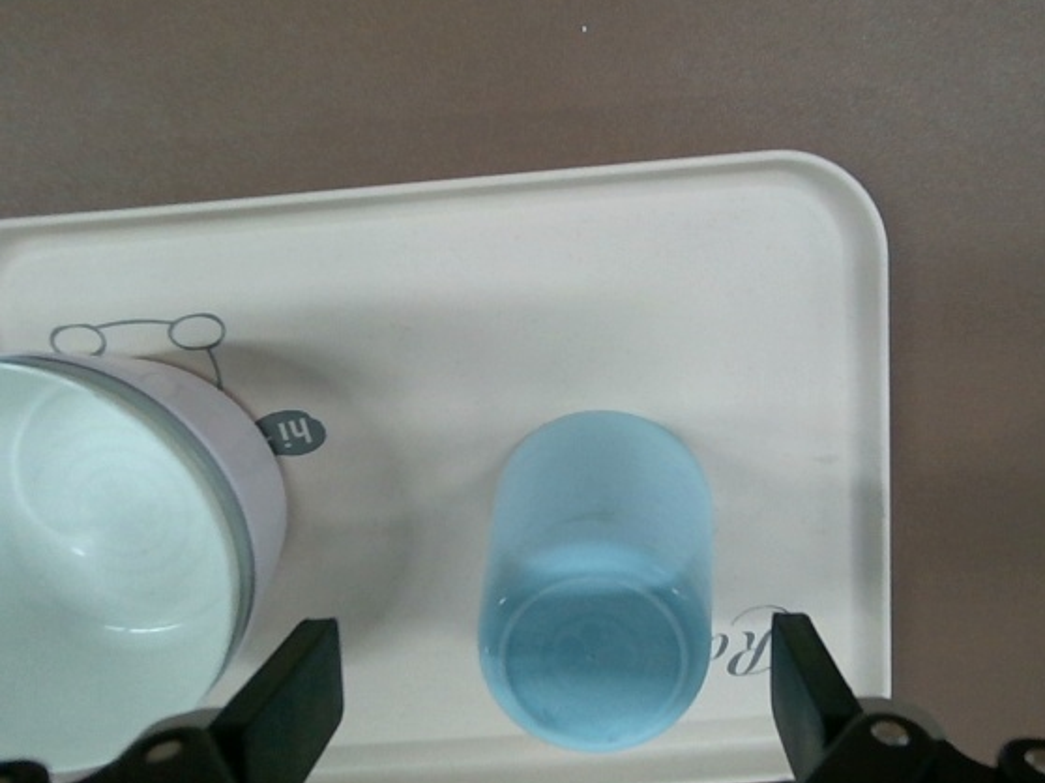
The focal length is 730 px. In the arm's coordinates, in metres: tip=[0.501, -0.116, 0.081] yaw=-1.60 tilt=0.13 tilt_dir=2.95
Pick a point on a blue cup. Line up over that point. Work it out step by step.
Blue cup: at (600, 581)
Where the gripper would land: (559, 629)
Offset right in the image ≈ 0.010 m
Offset up in the image ≈ 0.011 m
Image right, in the arm's axes = (cos(yaw), sin(yaw)) = (cos(-1.60), sin(-1.60)) = (-0.029, -1.000)
Image up, in the arm's axes = (-sin(yaw), cos(yaw)) = (1.000, -0.029)
Move = offset right × image right + offset up × image up = 0.010 × (-0.029, -1.000) + 0.011 × (1.000, -0.029) = (0.011, -0.010) m
New position = tip + move = (0.501, -0.116) + (0.011, -0.010) = (0.512, -0.126) m
Distance to move = √(0.011² + (-0.010)²) = 0.015 m
Already lined up (within 0.02 m)? 0.015 < 0.02, so yes
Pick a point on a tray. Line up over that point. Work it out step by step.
Tray: at (560, 251)
Where the gripper would land: (559, 629)
Offset right in the image ≈ -0.004 m
Offset up in the image ≈ 0.078 m
Image right, in the arm's axes = (cos(yaw), sin(yaw)) = (cos(-1.60), sin(-1.60)) = (-0.029, -1.000)
Image up, in the arm's axes = (-sin(yaw), cos(yaw)) = (1.000, -0.029)
Move = offset right × image right + offset up × image up = -0.004 × (-0.029, -1.000) + 0.078 × (1.000, -0.029) = (0.078, 0.002) m
New position = tip + move = (0.501, -0.116) + (0.078, 0.002) = (0.579, -0.114) m
Distance to move = √(0.078² + 0.002²) = 0.078 m
Already lined up (within 0.02 m)? 0.078 ≥ 0.02, so no
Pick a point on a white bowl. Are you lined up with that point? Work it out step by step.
White bowl: at (102, 544)
Where the gripper would land: (559, 629)
Offset right in the image ≈ -0.157 m
Offset up in the image ≈ -0.013 m, ignoring height (the point only appears above the landing spot because of the viewpoint)
Image right, in the arm's axes = (cos(yaw), sin(yaw)) = (cos(-1.60), sin(-1.60)) = (-0.029, -1.000)
Image up, in the arm's axes = (-sin(yaw), cos(yaw)) = (1.000, -0.029)
Move = offset right × image right + offset up × image up = -0.157 × (-0.029, -1.000) + (-0.013) × (1.000, -0.029) = (-0.008, 0.157) m
New position = tip + move = (0.501, -0.116) + (-0.008, 0.157) = (0.493, 0.041) m
Distance to move = √((-0.008)² + 0.157²) = 0.157 m
Lined up (within 0.02 m)? 0.157 ≥ 0.02, so no
